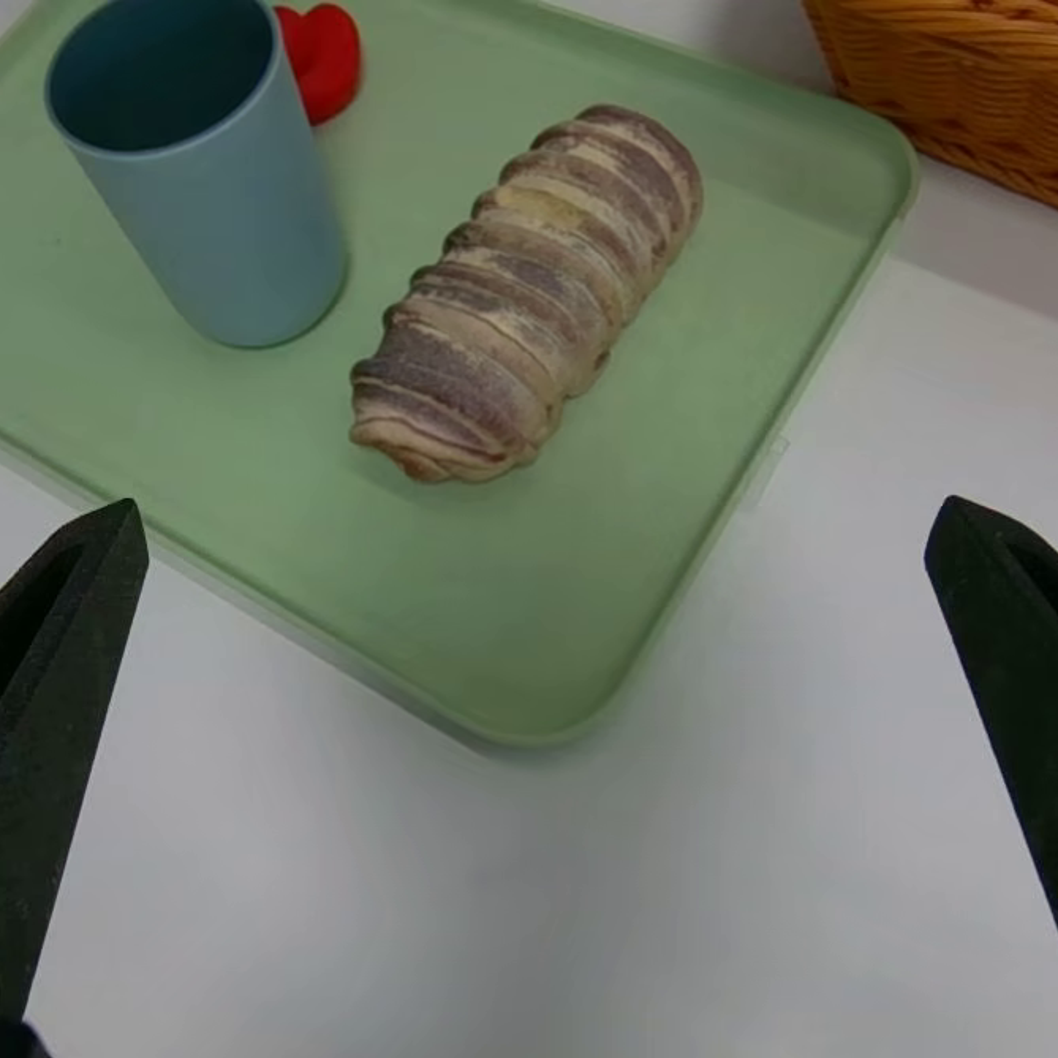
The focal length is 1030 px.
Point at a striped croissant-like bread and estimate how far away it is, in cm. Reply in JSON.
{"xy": [510, 318], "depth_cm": 31.8}
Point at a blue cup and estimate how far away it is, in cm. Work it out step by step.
Pixel: (173, 100)
Opposite edges: (105, 200), (311, 134)
Apparent size = √((311 − 105)² + (200 − 134)²) = 216 px
Real size ≈ 6.5 cm
Depth = focal length × real size / apparent size = 1030 × 6.5 / 216 = 31.0 cm
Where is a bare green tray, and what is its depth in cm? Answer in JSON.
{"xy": [495, 587], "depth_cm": 33.2}
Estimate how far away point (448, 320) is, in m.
0.322
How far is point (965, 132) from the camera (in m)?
0.350
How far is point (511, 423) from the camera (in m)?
0.320
